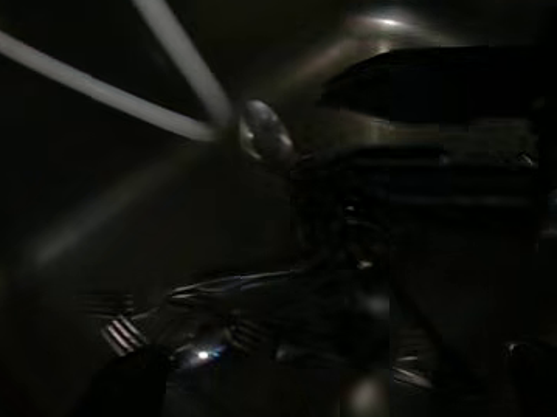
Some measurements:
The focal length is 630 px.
The real-world distance between the surface at (x=408, y=406) and the surface at (x=179, y=258) is approximately 18.2 cm.
The range from the camera to the surface at (x=78, y=265) is 41.9 cm.
The camera sees the surface at (x=83, y=361) at a depth of 39.1 cm.
The surface at (x=197, y=402) has a depth from the camera of 38.2 cm.
